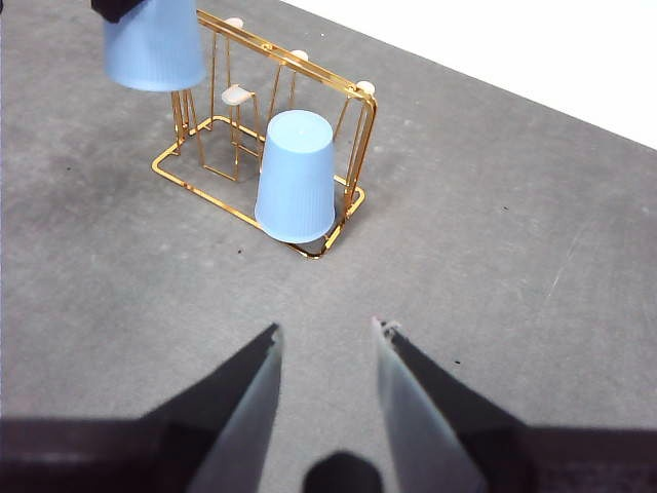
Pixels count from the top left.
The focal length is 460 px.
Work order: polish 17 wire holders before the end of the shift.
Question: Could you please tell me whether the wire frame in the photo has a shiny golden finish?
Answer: Yes, it does.

Question: distance camera the spot at pixel (119, 258)
(in millimetres)
Answer: ~453 mm.

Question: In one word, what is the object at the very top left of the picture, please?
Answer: Cup

Question: The seated cup at (296, 178) and the dark table at (493, 236): which is further from the camera?
Answer: The dark table.

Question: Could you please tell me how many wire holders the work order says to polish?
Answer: The work order says to polish 17 wire holders.

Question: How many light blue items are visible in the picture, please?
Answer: Two items.

